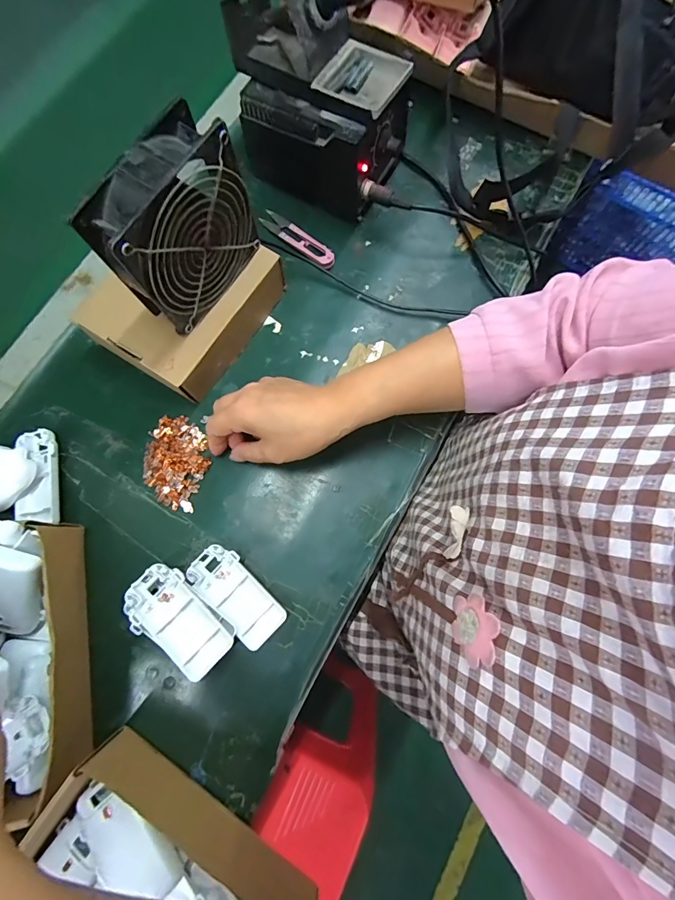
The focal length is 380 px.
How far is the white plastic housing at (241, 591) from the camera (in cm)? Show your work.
Opposite edges: (199, 555), (273, 634)
True size ~ 9.8 cm
Apparent size = sqrt((273 - 199)**2 + (634 - 555)**2) = 108 px
Distance = focal length * true size / apparent size = 380 * 9.8 / 108 = 34.5 cm
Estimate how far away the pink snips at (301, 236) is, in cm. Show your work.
Opposite edges: (259, 217), (332, 267)
True size ~ 10.1 cm
Apparent size = sqrt((332 - 259)**2 + (267 - 217)**2) = 88 px
Distance = focal length * true size / apparent size = 380 * 10.1 / 88 = 43.6 cm
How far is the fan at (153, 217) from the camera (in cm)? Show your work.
Opposite edges: (224, 122), (101, 259)
True size ~ 14.7 cm
Apparent size = sqrt((224 - 101)**2 + (259 - 122)**2) = 184 px
Distance = focal length * true size / apparent size = 380 * 14.7 / 184 = 30.4 cm
